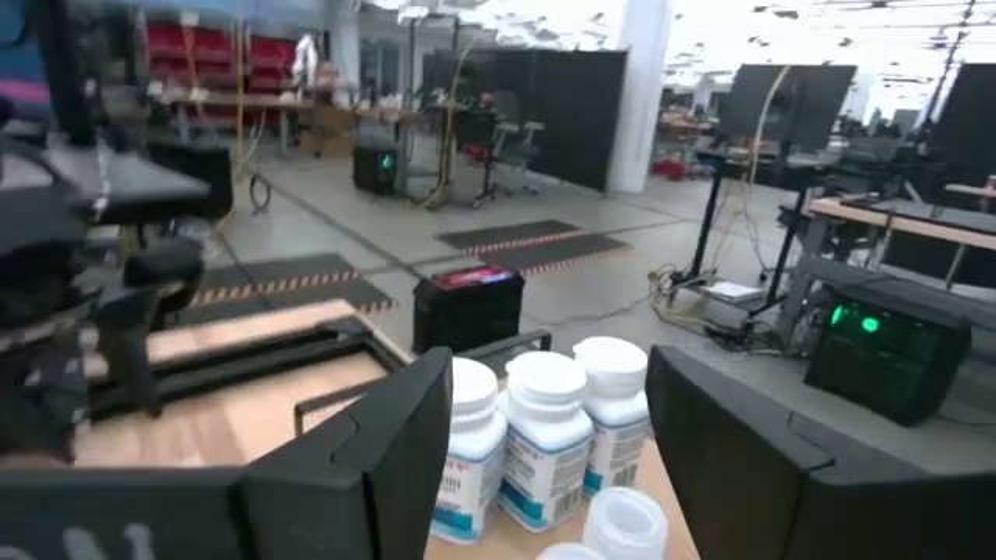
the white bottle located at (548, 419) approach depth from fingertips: 4 inches
